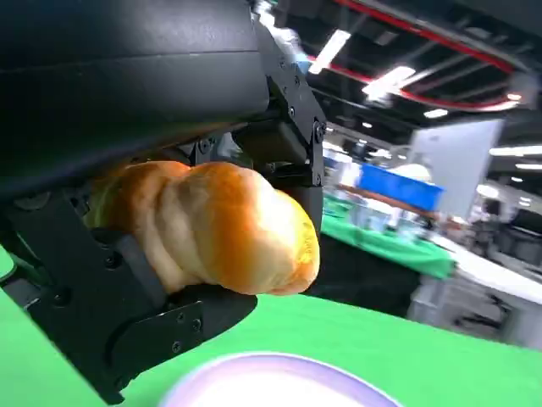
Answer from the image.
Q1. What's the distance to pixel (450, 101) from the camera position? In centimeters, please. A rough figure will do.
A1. Roughly 525 cm from the viewpoint.

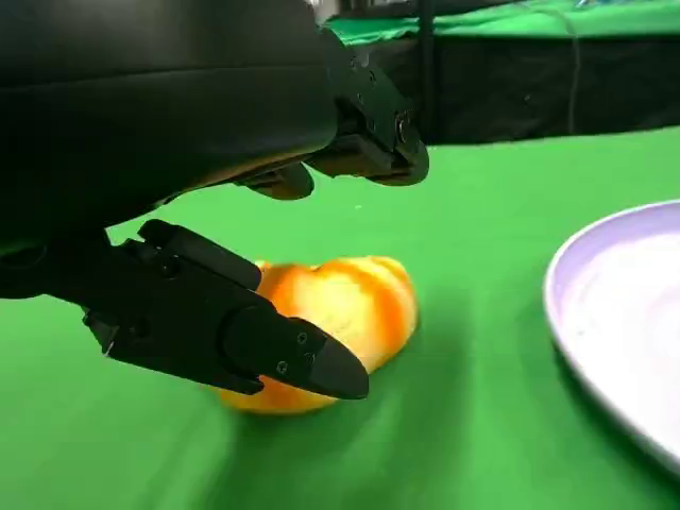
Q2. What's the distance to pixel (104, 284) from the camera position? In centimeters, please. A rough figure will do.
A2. Roughly 8 cm from the viewpoint.

